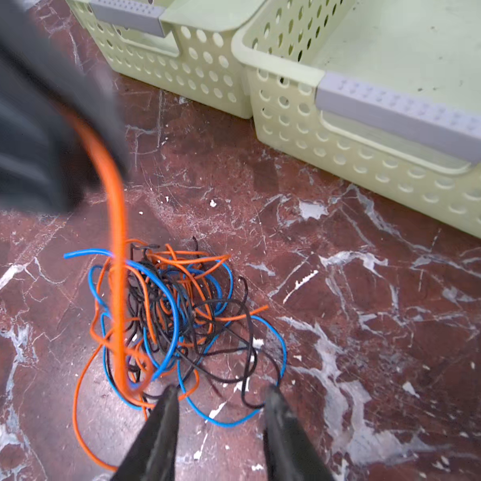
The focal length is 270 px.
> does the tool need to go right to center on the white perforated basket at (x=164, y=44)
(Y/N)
N.
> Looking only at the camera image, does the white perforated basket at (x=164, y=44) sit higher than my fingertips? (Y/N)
Y.
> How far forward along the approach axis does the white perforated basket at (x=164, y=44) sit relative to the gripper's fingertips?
198 mm.
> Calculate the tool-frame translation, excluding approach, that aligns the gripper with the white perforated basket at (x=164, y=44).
Left 46 mm, up 124 mm.
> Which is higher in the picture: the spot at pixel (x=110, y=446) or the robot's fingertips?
The robot's fingertips.
